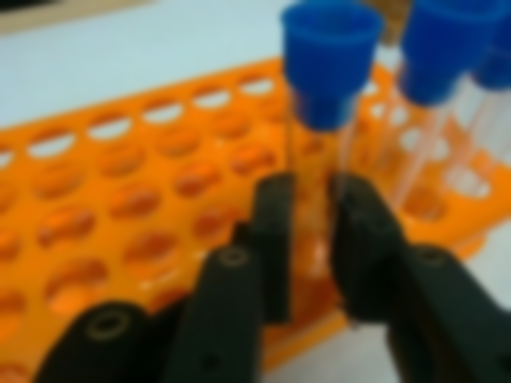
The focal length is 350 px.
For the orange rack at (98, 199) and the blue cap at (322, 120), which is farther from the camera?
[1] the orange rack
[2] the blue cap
1
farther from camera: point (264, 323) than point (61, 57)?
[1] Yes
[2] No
2
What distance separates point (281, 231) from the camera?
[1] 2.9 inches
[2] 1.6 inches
1
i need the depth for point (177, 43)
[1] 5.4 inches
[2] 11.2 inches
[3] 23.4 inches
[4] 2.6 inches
2
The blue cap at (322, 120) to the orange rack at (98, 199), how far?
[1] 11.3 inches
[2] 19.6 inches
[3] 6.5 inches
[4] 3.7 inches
4
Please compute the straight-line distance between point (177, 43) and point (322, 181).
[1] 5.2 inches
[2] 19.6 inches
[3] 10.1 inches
3
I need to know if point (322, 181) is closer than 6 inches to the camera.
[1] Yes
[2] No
1
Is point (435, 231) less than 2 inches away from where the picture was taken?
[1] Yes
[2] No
2
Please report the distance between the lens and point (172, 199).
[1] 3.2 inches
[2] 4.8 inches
2
